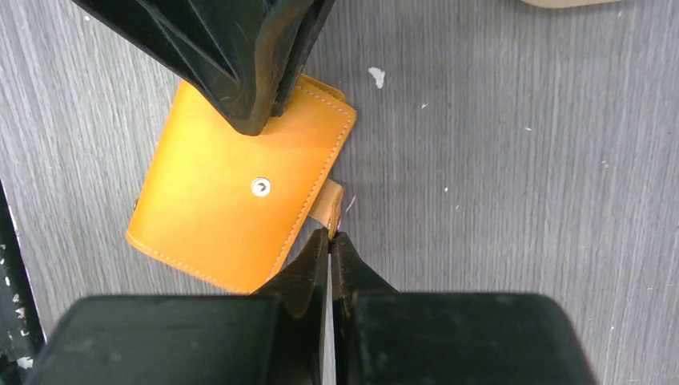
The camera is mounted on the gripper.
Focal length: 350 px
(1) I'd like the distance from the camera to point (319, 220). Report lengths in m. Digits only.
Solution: 0.180
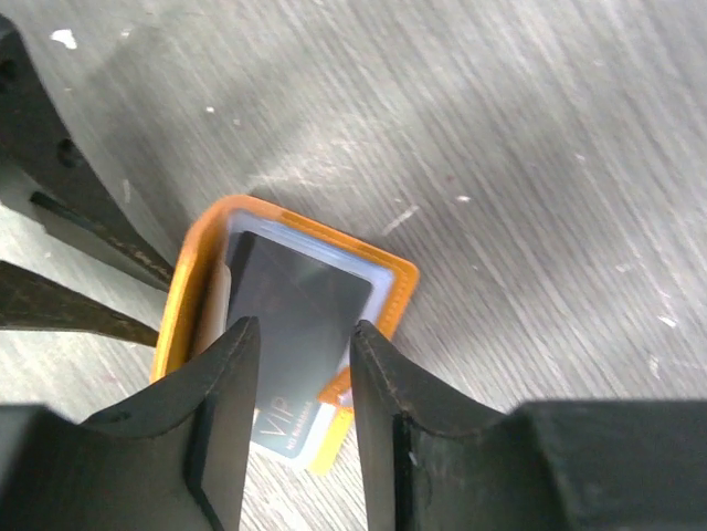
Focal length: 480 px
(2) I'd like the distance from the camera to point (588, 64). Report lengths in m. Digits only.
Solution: 0.167
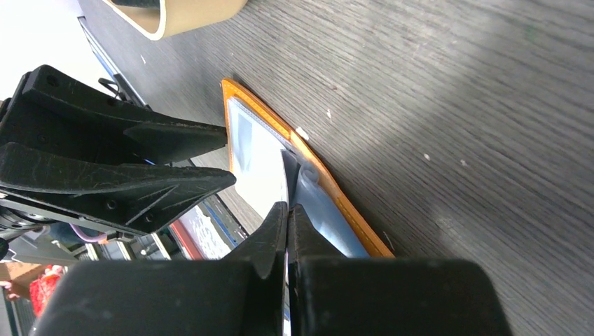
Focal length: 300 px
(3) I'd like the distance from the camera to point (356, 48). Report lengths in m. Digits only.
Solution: 0.099
